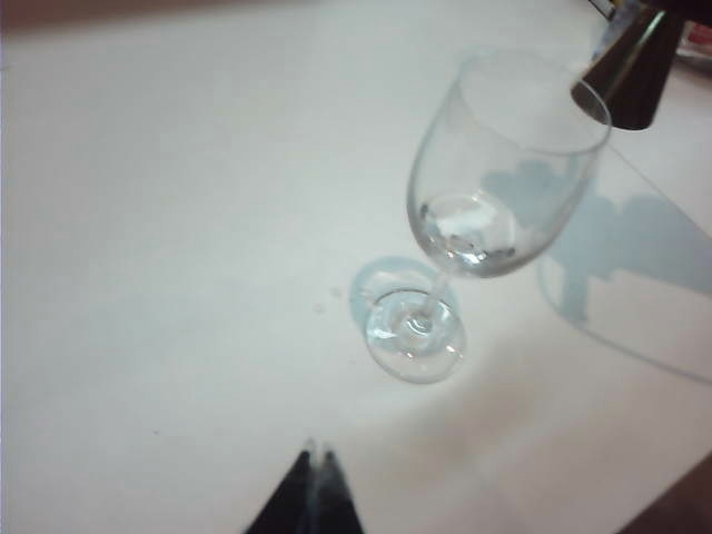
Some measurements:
Prompt: Depth-wise, which is further back, the spot at (x=107, y=122) or the spot at (x=176, y=246)?
Response: spot at (x=107, y=122)

Prompt: Depth-wise, which is further back, the spot at (x=394, y=493) or the spot at (x=342, y=144)?
Response: spot at (x=342, y=144)

Prompt: Depth-wise, which is further back, the spot at (x=602, y=197) or the spot at (x=109, y=305)?
Response: spot at (x=602, y=197)

Prompt: How far into the scene is the spot at (x=314, y=150), counting from the camera in millimeters? Just the number.
Response: 457

Prompt: Measure the straight-line distance from the spot at (x=342, y=144) to the spot at (x=109, y=305). Answer in millimeters. Just the number.
Response: 242

Prompt: Please give distance of the spot at (x=176, y=246) from the spot at (x=602, y=197). Answer in millimeters. Just the number.
Response: 387

